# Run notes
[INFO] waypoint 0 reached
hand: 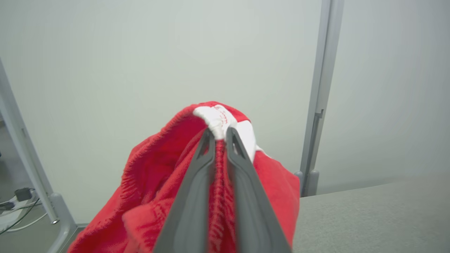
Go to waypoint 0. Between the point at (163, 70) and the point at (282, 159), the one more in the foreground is the point at (163, 70).
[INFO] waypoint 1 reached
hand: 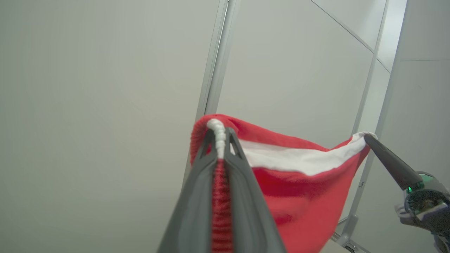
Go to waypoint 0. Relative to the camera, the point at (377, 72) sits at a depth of 59.7cm.
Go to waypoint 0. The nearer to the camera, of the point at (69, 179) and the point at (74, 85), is the point at (74, 85).
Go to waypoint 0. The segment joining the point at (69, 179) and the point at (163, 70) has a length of 56.1cm.
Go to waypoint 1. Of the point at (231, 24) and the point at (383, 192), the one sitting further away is the point at (383, 192).
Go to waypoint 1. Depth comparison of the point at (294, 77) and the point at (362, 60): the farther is the point at (362, 60).
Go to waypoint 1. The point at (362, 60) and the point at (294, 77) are 55.8cm apart.
